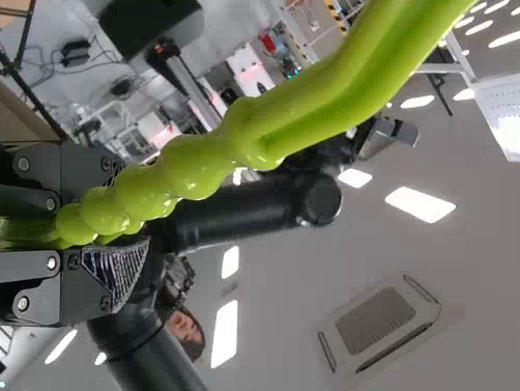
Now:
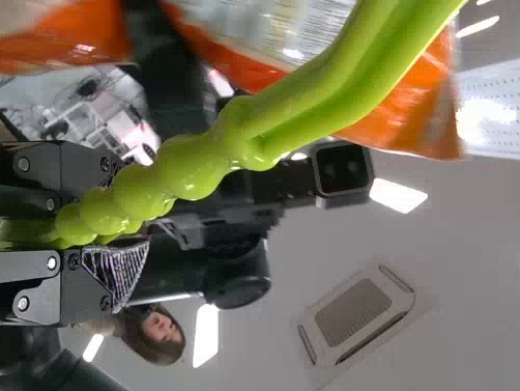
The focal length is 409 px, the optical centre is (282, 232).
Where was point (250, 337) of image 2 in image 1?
[269, 341]
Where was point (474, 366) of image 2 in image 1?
[501, 383]
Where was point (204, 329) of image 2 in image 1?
[223, 330]
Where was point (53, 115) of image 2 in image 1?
[87, 113]
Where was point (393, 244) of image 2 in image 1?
[418, 253]
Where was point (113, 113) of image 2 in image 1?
[144, 113]
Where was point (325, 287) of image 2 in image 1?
[347, 294]
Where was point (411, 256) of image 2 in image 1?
[437, 267]
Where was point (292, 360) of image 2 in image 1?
[311, 366]
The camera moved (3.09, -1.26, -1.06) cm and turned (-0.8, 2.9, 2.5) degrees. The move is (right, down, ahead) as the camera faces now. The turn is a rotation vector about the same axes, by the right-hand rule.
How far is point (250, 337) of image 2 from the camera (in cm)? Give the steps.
In image 1: (269, 341)
Lens distortion: small
With the camera's turn undone = (269, 341) rotated by (0.8, -2.9, -2.5) degrees = (253, 336)
Shift in x = 253 - 250 = 3 px, too small to triangulate
Estimated depth ≈ 357.6 cm
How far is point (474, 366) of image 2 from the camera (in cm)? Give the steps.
In image 1: (501, 383)
Lens distortion: small
With the camera's turn undone = (501, 383) rotated by (0.8, -2.9, -2.5) degrees = (480, 364)
Shift in x = 480 - 474 = 6 px, too small to triangulate
Estimated depth ≈ 216.7 cm
